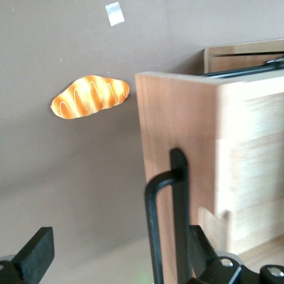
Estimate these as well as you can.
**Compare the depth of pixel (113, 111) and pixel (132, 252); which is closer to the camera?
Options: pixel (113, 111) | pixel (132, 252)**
pixel (113, 111)

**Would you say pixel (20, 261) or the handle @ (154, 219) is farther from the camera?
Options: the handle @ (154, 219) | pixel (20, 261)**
the handle @ (154, 219)

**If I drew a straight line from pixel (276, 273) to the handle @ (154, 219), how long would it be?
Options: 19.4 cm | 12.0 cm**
12.0 cm

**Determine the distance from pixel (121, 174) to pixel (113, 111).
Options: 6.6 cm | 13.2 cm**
13.2 cm

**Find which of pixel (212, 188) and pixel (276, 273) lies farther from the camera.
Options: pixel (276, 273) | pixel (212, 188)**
pixel (212, 188)

